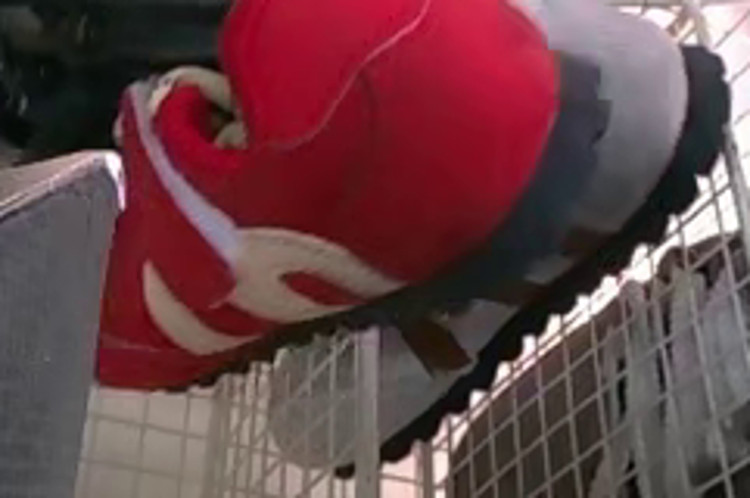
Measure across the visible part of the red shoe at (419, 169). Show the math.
Real size ≈ 9.2 cm
Endpoints: (118, 142), (583, 185)
Apparent size = sqrt((583 - 118)^2 + (185 - 142)^2) = 467 px
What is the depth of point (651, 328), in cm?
28.9
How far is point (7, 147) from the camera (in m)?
0.239
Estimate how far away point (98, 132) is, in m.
0.232
